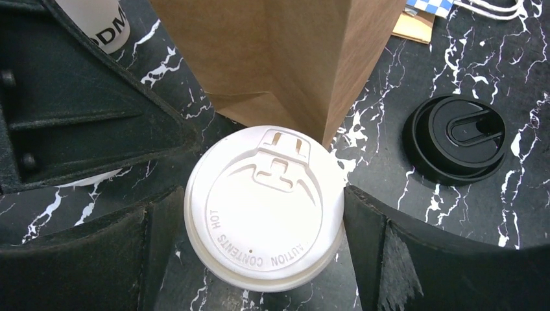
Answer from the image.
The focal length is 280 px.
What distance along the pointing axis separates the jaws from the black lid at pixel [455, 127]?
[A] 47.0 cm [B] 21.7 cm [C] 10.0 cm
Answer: C
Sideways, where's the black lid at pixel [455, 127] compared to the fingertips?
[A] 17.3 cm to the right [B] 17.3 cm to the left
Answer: A
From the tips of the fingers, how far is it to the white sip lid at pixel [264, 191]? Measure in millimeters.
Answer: 8 mm
